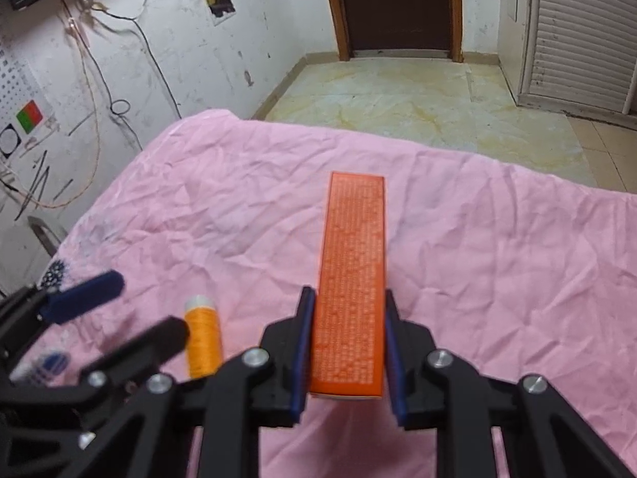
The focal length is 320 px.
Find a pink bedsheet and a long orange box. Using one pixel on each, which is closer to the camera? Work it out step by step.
Pink bedsheet: pixel (600, 291), depth ~ 13.1 cm
Long orange box: pixel (350, 310), depth ~ 10.5 cm
Depths: 10.5 < 13.1
Closer to the camera: long orange box
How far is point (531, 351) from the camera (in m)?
0.125
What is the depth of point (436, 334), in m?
0.142
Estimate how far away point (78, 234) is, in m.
0.234
